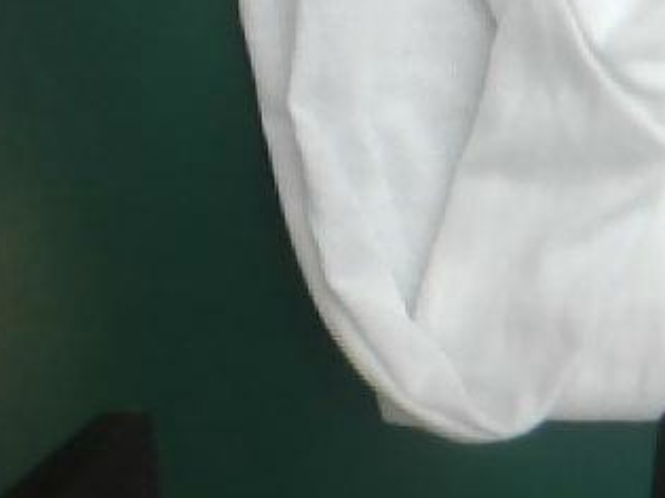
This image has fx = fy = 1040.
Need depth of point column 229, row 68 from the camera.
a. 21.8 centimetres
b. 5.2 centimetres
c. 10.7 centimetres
a
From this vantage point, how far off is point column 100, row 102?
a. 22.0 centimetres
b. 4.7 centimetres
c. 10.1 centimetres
a
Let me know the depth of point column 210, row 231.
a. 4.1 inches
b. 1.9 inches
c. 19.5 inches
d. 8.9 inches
d
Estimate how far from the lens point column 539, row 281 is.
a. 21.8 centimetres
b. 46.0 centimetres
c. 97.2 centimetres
a
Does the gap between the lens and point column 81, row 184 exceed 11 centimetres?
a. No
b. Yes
b
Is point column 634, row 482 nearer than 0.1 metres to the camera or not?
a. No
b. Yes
a
